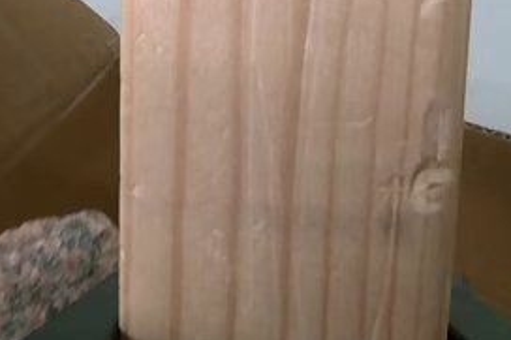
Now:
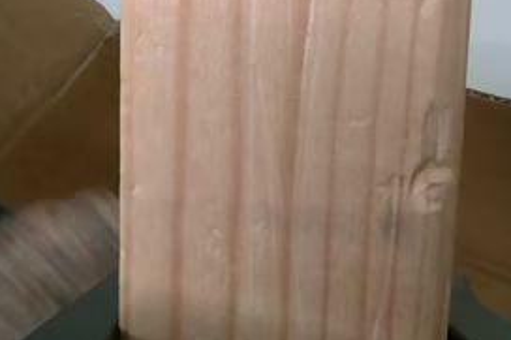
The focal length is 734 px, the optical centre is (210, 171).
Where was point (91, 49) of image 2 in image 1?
[100, 69]
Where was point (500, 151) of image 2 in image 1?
[490, 181]
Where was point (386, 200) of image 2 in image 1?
moved
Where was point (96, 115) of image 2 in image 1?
[102, 132]
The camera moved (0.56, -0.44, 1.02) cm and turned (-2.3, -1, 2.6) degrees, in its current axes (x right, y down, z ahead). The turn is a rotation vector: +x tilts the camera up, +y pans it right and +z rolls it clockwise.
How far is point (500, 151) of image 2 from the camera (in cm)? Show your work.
Match in image 1: (490, 181)
Lens distortion: small
Without the rotation = (490, 181) rotated by (2.3, 1, -2.6) degrees = (504, 138)
Disparity in y = 138 - 151 = -13 px
Pixels from centre = 138 - 171 = -33 px
Depth = (focal length · move down - pixels from centre · move ahead) / disparity = (734 · (-0.44) - (-33) · 1.02) / (-13) = (-322.96 - (-33.66)) / (-13) = -289.3 / (-13) = 22.3 cm
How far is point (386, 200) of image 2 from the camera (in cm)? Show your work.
Match in image 1: it moved, so can't triangulate
Estimated depth ≈ 7.7 cm
